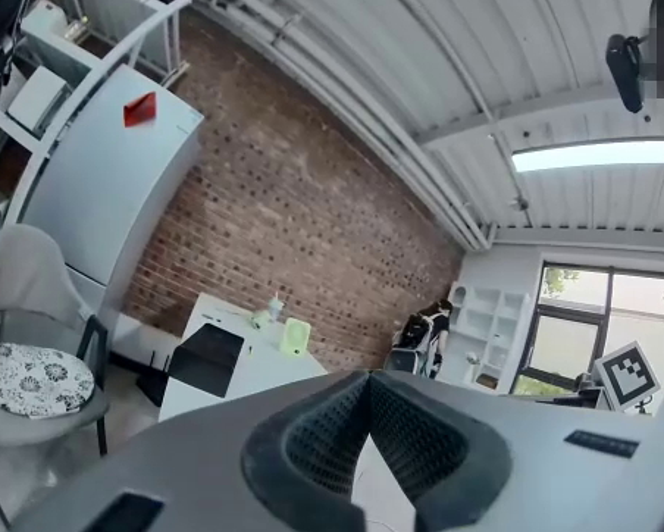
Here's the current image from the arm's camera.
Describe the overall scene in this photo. A wide-angle, tilted view shows an indoor room with a brick wall, a white ribbed ceiling and a long bright light. A grey chair with a floral cushion stands at the left near a large pale cabinet-like appliance, and a white table sits by the wall. White shelves and a dark-framed window are on the right, with black gripper fingers in the foreground.
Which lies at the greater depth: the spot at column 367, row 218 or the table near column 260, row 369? The spot at column 367, row 218 is the farther one.
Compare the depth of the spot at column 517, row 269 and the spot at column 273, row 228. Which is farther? It would be the spot at column 517, row 269.
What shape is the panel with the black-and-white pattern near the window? Square
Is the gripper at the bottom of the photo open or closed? The gripper is open, with its fingers spread apart toward the bottom of the photo.
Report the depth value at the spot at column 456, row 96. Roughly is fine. Estimated at 1.4 m.
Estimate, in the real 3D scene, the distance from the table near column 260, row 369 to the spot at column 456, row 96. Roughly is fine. About 2.3 m apart.
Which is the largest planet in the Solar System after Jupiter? Saturn
